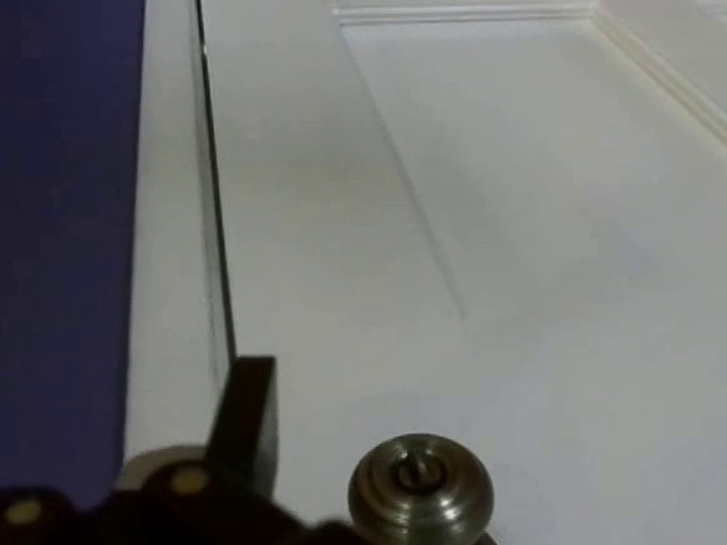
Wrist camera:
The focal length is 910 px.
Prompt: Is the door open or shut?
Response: The door looks shut.

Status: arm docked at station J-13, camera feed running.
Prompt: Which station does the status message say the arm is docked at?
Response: Station J-13

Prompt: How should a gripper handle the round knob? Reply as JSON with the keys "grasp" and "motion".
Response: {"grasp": "close the jaws around opposite sides of the knob, firmly enough not to slip", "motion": "turn it gently, then push or pull slowly and stop if it resists"}

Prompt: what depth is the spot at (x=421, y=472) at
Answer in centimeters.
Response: 33.2 cm.

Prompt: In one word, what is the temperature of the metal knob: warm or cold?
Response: Unknown

